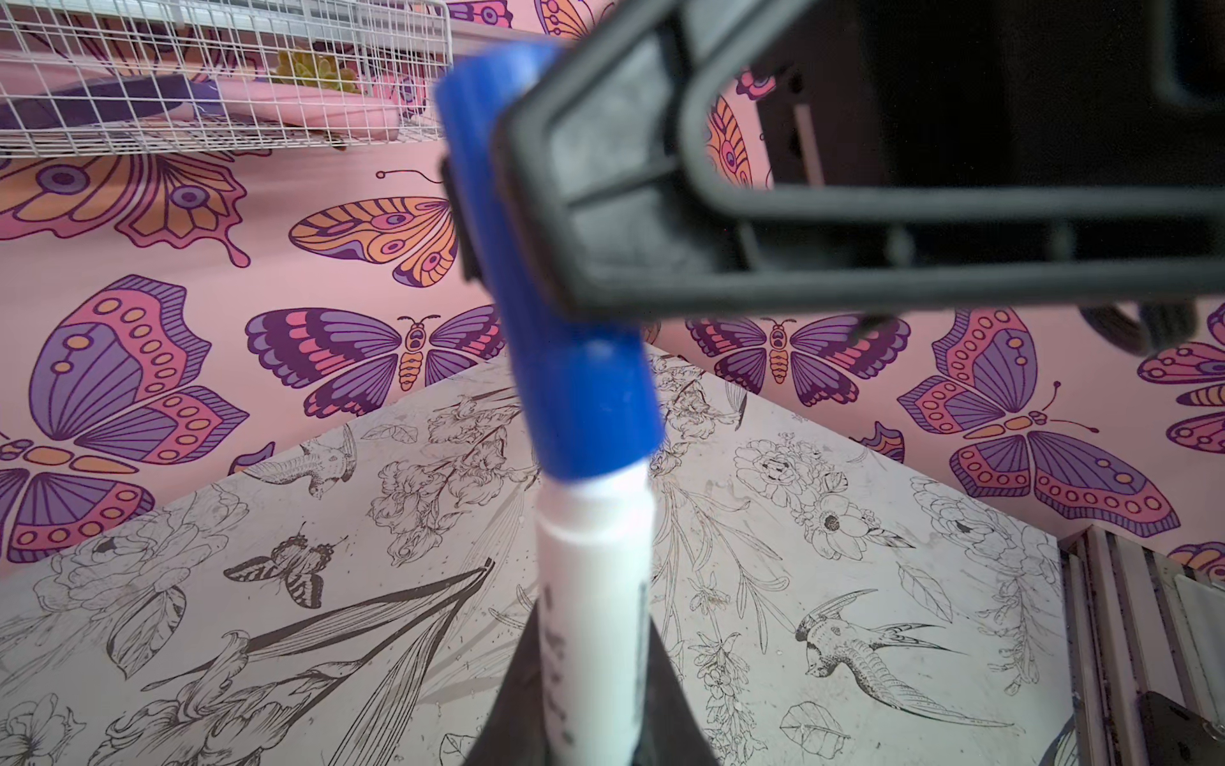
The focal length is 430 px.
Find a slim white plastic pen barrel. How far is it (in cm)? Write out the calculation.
Pixel: (606, 652)
Opposite edges: (538, 613), (647, 613)
Apparent span = 647 − 538 = 109 px
Physical span ≈ 1.3 cm
Depth = focal length × physical span ÷ apparent span = 430 × 1.3 ÷ 109 = 5.1 cm
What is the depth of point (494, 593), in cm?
38.2
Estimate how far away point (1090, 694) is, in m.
0.35
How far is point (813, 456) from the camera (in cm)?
56.4
